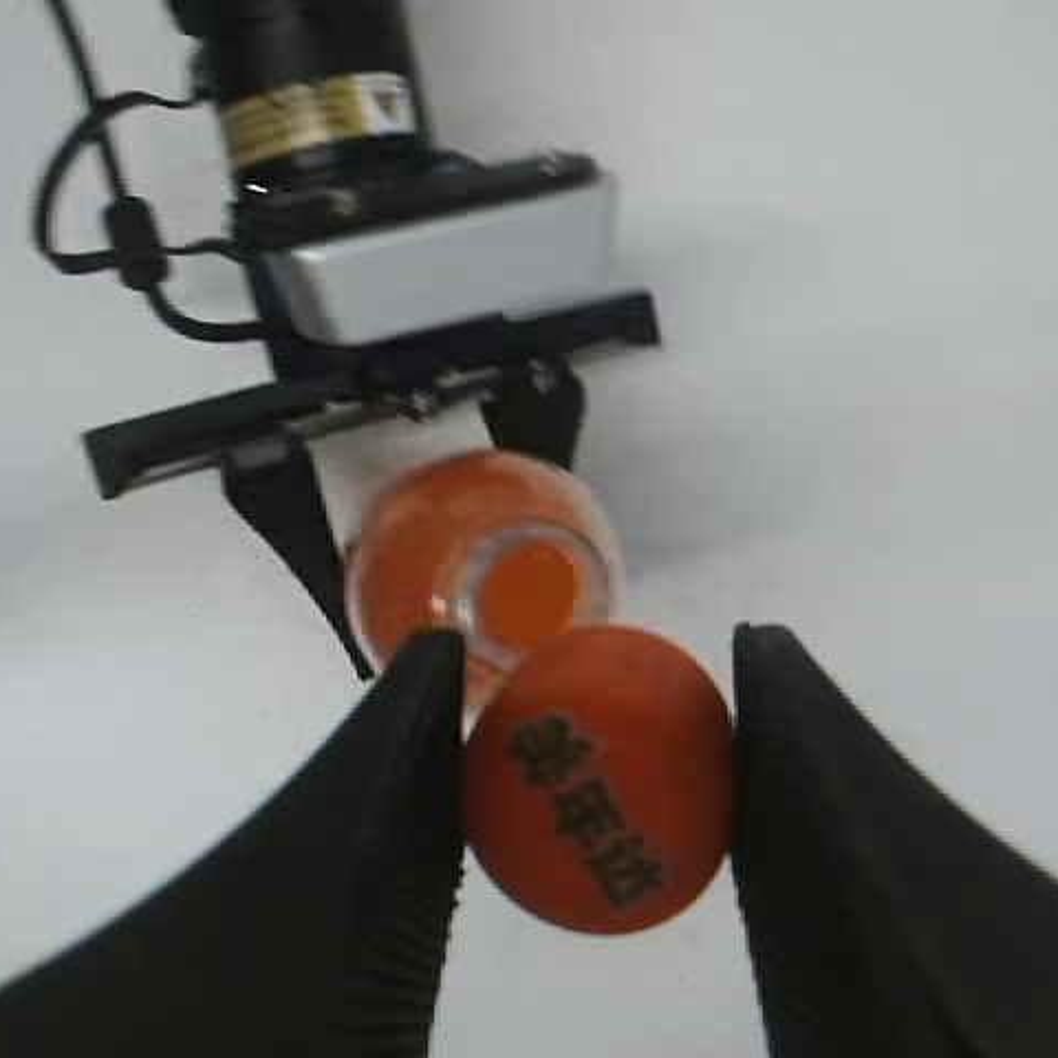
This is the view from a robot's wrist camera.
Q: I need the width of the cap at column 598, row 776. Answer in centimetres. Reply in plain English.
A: The cap at column 598, row 776 is roughly 2.7cm across.
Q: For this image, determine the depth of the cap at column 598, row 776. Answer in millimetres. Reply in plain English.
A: The distance from the camera to the cap at column 598, row 776 is 103mm.
